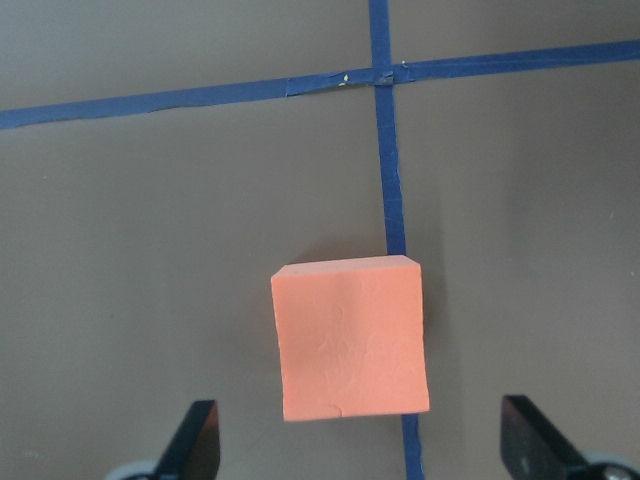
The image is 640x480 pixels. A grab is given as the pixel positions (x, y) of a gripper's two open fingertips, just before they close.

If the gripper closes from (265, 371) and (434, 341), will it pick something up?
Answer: Yes

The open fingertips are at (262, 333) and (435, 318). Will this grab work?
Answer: Yes

